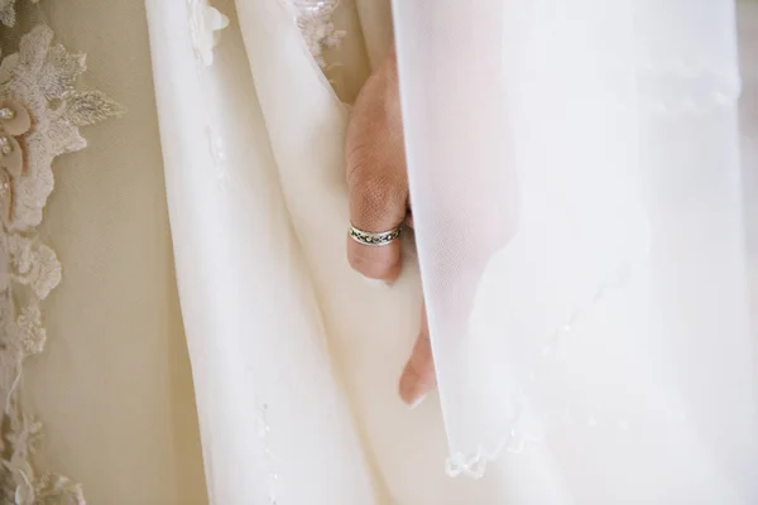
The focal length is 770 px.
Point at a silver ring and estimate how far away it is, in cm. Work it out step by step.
Position in the image: (374, 236)
Edge pixels: (350, 236), (398, 236)
Span in the image = 398 − 350 = 48 px
Physical span ≈ 2.0 cm
Depth = focal length × physical span / span in the image = 770 × 2.0 / 48 = 32.1 cm
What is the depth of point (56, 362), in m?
0.360
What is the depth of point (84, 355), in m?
0.356
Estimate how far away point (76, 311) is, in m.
0.353
